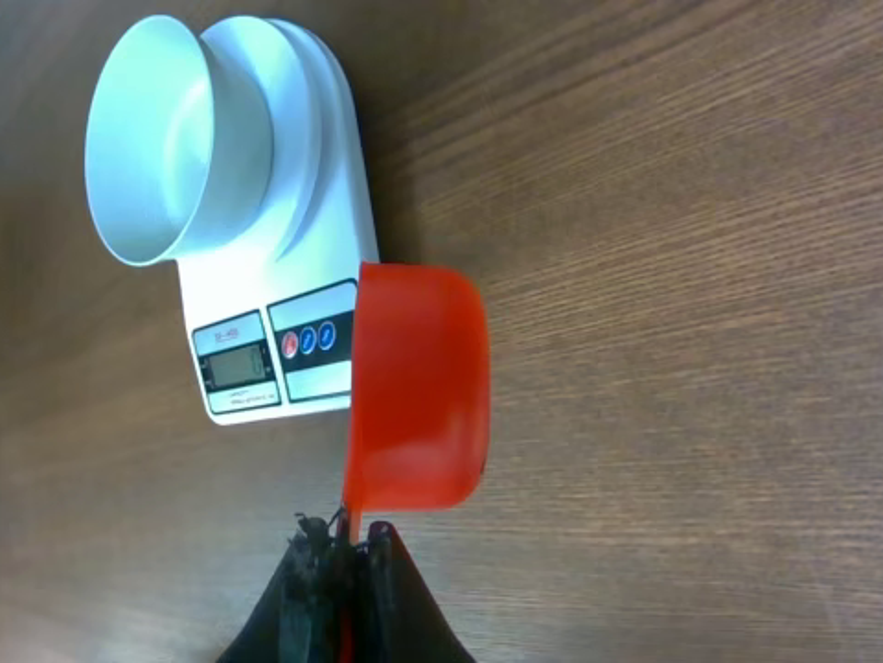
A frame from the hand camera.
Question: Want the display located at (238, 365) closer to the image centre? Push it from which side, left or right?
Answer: left

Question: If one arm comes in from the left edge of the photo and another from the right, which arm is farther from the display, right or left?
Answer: right

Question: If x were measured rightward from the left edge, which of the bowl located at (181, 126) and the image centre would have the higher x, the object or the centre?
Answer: the centre

